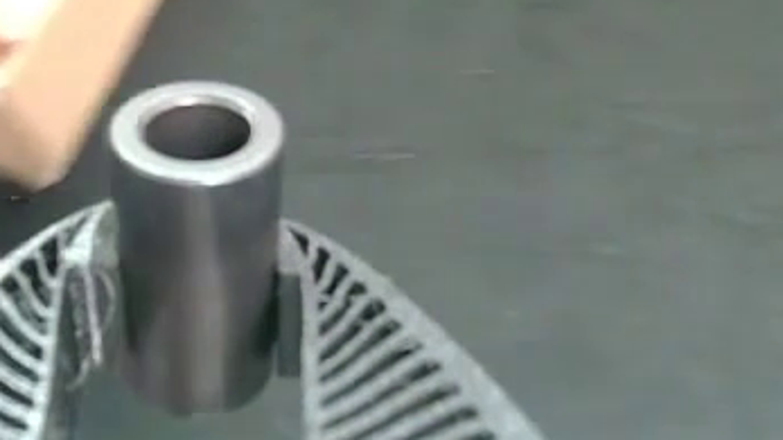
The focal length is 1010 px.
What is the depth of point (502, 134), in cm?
22.9
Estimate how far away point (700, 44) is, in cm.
23.1
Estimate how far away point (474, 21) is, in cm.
24.7
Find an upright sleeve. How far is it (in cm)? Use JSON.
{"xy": [195, 201], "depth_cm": 10.9}
